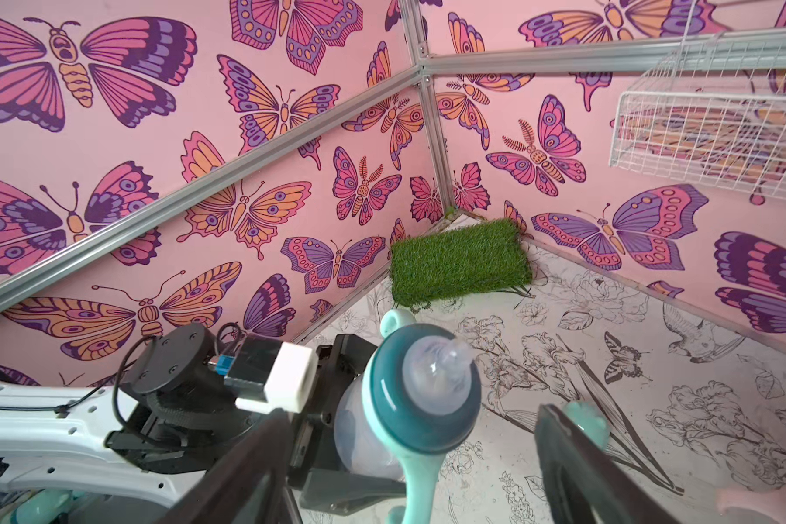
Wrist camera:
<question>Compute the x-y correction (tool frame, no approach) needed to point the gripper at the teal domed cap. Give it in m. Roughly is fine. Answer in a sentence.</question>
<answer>The move is 0.01 m to the right and 0.05 m down.</answer>
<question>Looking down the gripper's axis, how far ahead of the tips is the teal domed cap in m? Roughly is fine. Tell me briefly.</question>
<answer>About 0.03 m, forward only.</answer>
